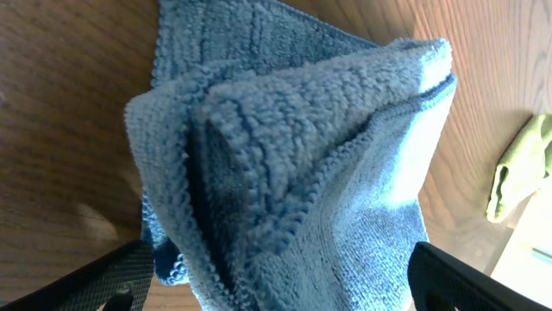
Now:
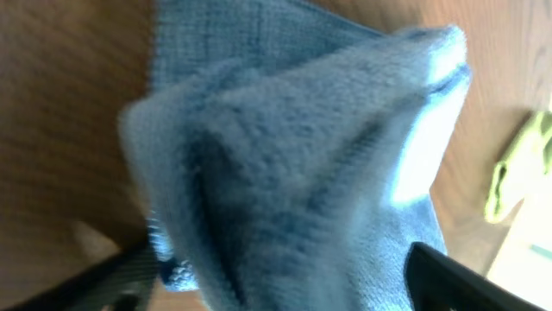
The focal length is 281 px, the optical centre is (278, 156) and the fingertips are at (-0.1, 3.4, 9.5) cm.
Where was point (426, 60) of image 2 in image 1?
[416, 69]
